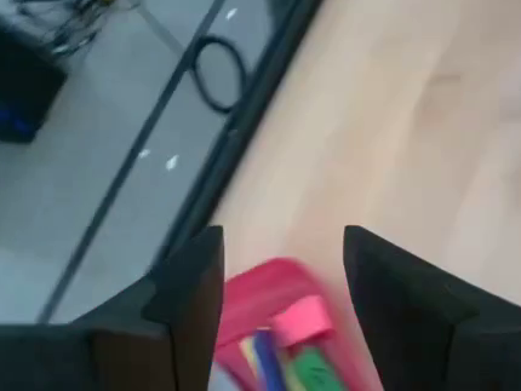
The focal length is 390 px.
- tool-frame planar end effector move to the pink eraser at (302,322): 2.0 centimeters to the right / 10.2 centimeters down
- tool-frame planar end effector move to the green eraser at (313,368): 2.6 centimeters to the right / 12.5 centimeters down
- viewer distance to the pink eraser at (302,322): 22.7 centimeters
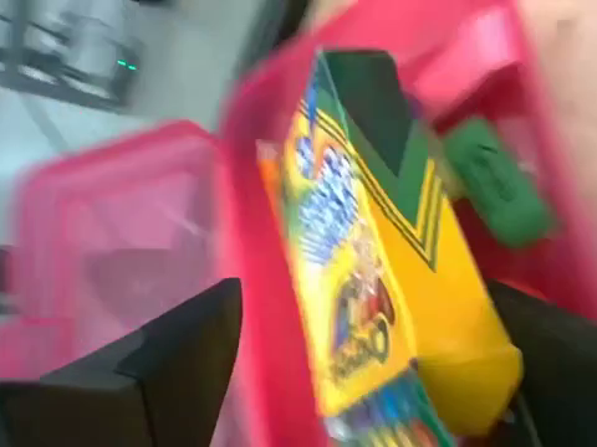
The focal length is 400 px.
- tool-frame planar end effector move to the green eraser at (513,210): 5.8 centimeters to the right / 1.2 centimeters up
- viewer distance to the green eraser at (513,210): 14.2 centimeters
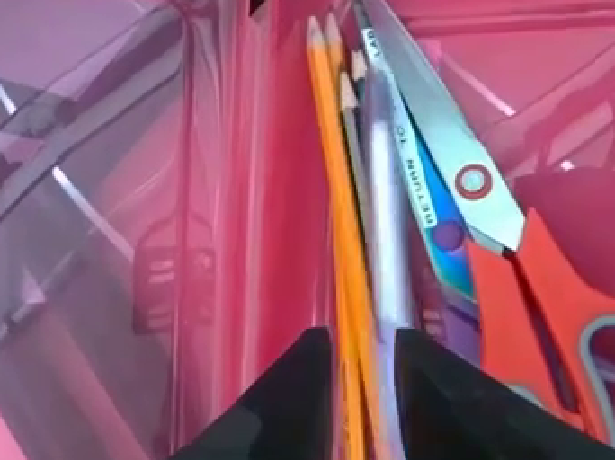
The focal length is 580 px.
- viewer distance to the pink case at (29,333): 22.8 centimeters
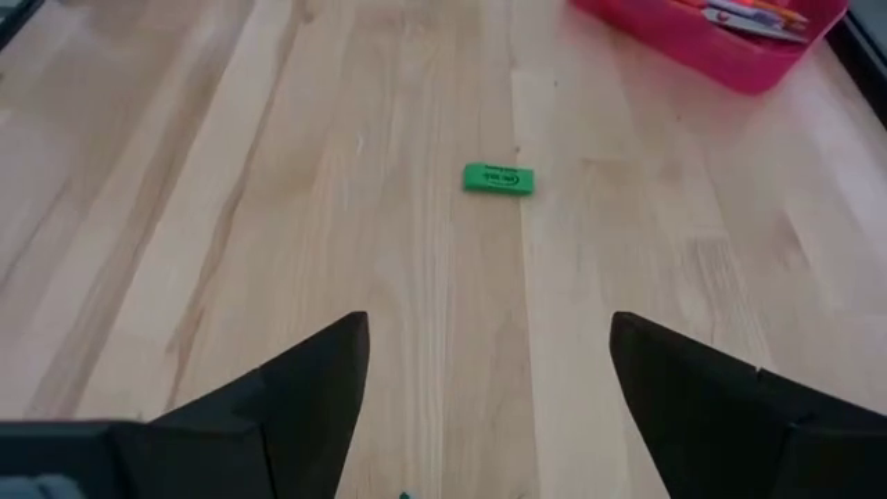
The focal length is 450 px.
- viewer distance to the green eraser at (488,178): 30.6 centimeters
